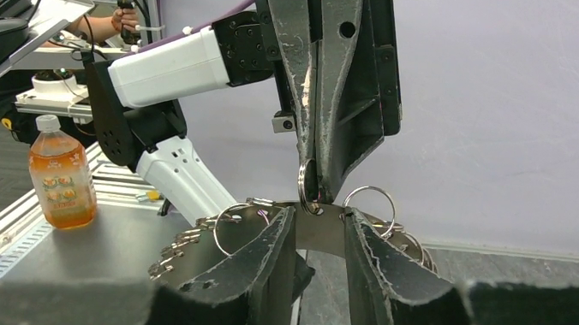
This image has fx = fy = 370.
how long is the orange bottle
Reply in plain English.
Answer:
around 20.3 centimetres
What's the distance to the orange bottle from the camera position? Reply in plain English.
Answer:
Depth: 60.9 centimetres.
